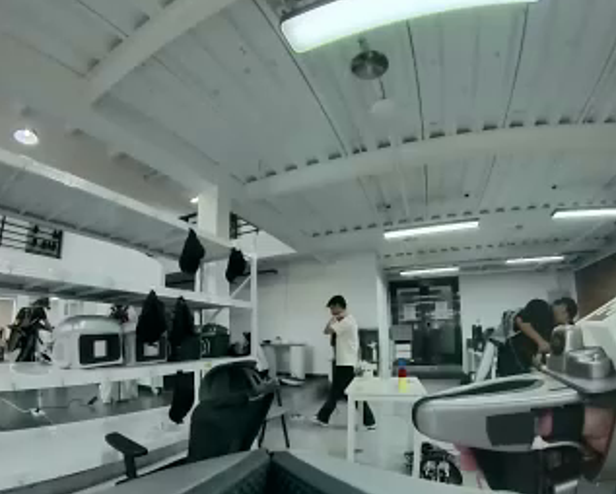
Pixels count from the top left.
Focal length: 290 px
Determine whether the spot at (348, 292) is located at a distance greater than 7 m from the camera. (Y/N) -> N
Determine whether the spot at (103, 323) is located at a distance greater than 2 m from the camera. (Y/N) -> N
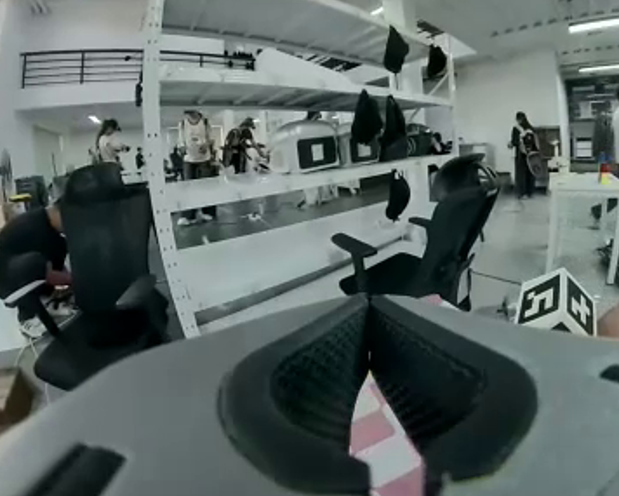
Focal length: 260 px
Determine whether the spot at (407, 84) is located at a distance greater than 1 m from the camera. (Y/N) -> Y
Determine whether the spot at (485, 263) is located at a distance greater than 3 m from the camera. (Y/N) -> N
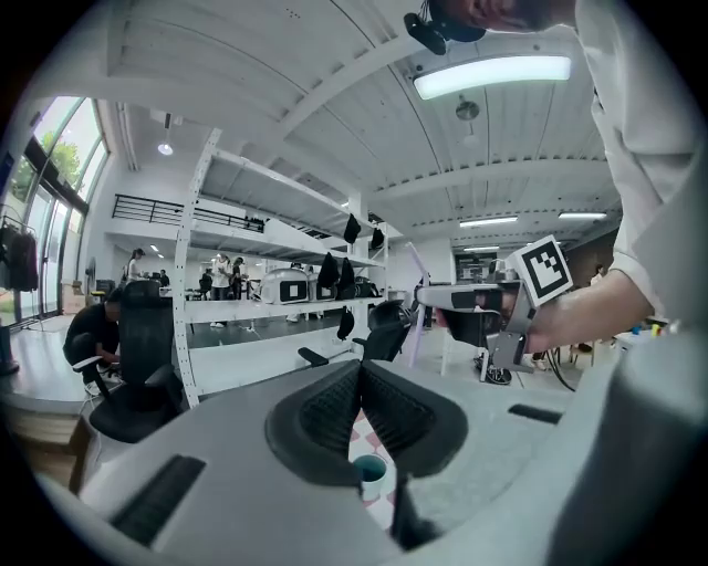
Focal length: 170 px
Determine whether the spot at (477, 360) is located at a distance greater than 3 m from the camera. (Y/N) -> N
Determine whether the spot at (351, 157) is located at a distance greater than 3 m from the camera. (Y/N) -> N
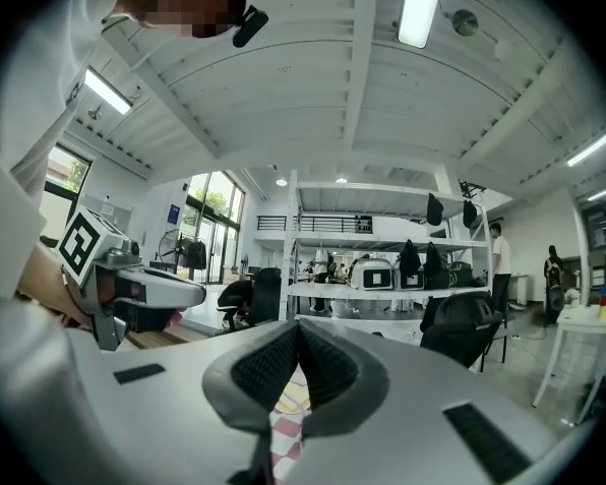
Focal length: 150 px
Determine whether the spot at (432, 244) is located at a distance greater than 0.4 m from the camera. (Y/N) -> Y
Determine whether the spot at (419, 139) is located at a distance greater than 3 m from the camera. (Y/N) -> N
